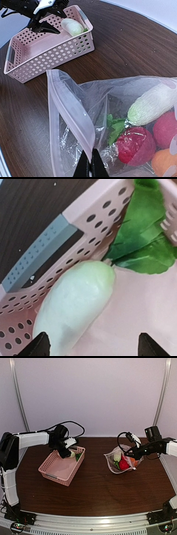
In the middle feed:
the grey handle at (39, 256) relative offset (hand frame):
38 mm left, then 47 mm up, then 33 mm forward
